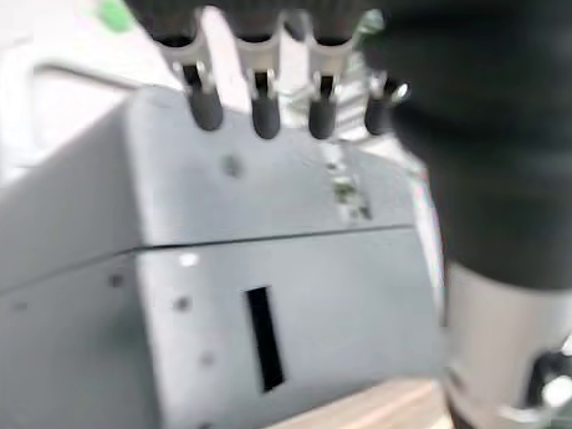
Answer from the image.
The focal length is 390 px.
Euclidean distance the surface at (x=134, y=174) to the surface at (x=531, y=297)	9.2 in.
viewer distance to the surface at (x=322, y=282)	14.6 in.
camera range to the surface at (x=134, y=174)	10.0 in.
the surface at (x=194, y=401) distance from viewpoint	9.0 in.
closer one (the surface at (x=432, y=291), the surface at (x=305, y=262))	The surface at (x=305, y=262).
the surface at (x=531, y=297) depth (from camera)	2.7 in.
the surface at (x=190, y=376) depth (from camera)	9.2 in.
